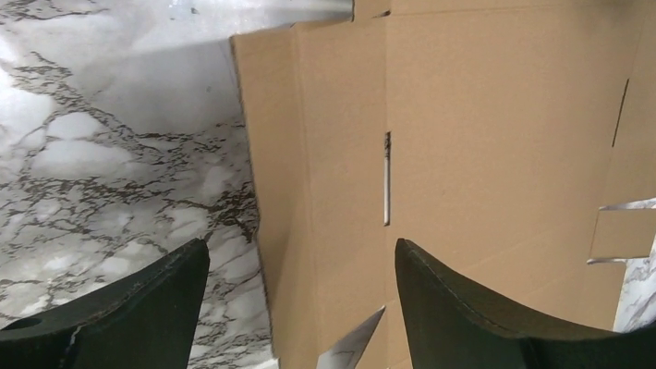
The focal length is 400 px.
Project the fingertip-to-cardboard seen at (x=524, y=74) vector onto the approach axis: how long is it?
15.1 cm
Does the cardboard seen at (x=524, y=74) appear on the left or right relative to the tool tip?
right
